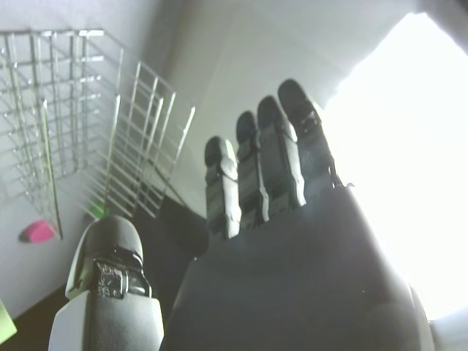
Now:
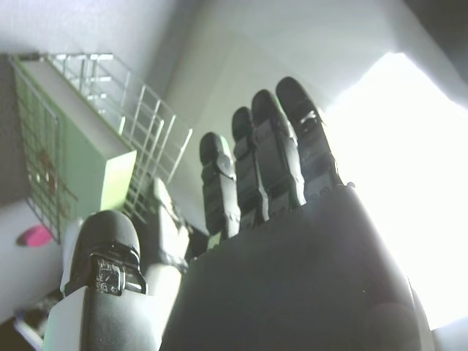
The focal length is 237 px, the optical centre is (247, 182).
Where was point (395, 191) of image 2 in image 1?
[412, 169]
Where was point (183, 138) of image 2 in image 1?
[185, 119]
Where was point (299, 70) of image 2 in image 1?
[308, 40]
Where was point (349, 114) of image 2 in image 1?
[364, 87]
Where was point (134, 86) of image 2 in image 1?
[129, 64]
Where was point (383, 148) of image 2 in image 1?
[400, 122]
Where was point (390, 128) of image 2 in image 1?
[407, 100]
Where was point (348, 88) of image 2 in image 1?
[362, 58]
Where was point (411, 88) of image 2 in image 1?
[431, 55]
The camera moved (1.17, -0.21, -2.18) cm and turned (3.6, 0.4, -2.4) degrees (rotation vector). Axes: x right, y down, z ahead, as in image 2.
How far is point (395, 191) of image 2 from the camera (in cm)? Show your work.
Same point in image 1: (412, 169)
Lens distortion: small
With the camera's turn undone = (412, 169) rotated by (-3.6, -0.4, 2.4) degrees = (410, 191)
Disparity in x = 410 − 395 = 15 px
Pixels from centre = 410 − 247 = 163 px
Depth = (focal length × move right − pixels from centre × move ahead) / disparity = (237 × 1.17 − 163 × (-2.18)) / 15 = (277.29 − (-355.34)) / 15 = 632.63 / 15 = 42.2 cm
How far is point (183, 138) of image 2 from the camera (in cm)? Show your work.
Same point in image 1: (185, 119)
Lens distortion: small
With the camera's turn undone = (185, 119) rotated by (-3.6, -0.4, 2.4) degrees = (187, 132)
Disparity in y = 132 − 138 = -6 px, too small to triangulate
Depth ≈ 48.8 cm
